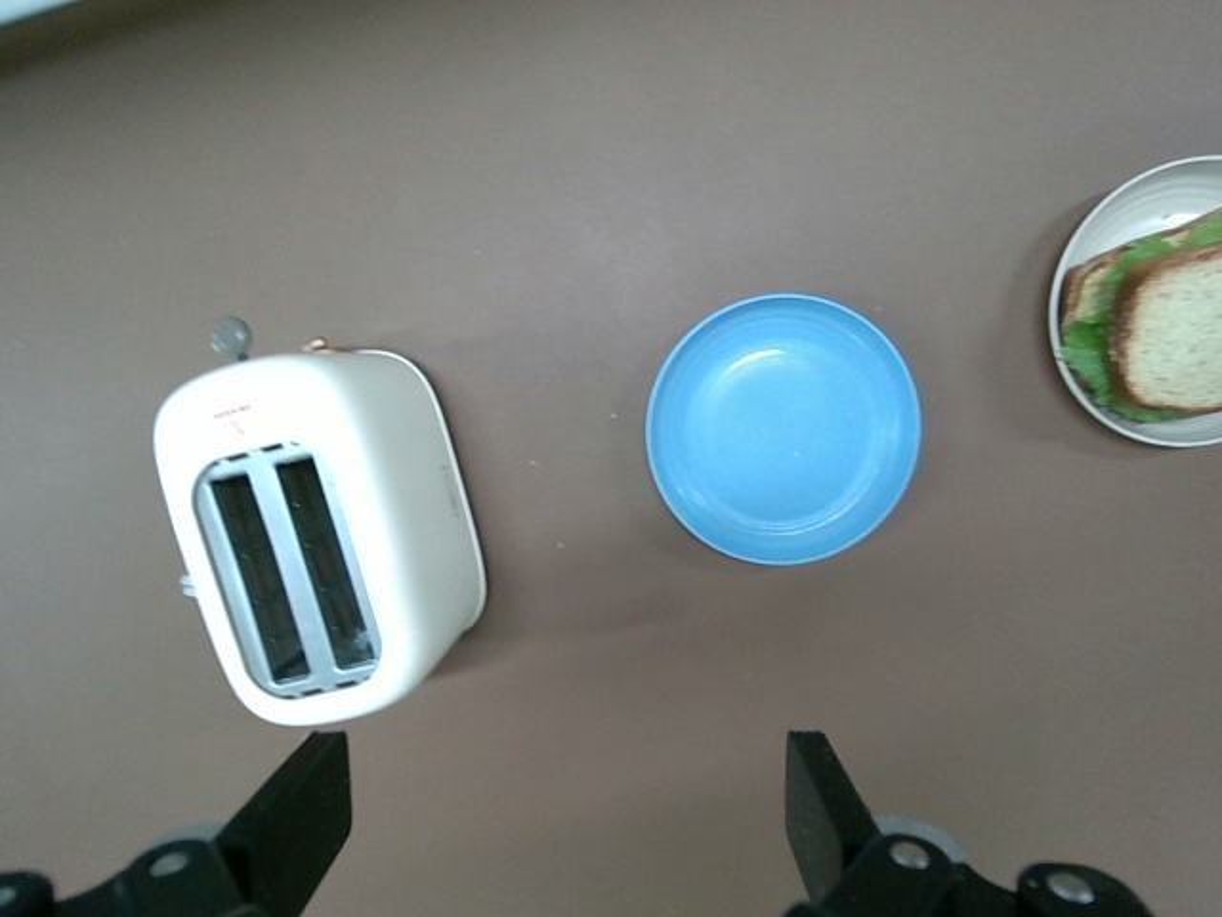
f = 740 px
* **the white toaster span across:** 18.8 centimeters
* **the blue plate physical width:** 19.7 centimeters
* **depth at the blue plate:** 55.7 centimeters
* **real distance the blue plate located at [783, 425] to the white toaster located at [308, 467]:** 33.3 centimeters
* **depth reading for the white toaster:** 44.7 centimeters
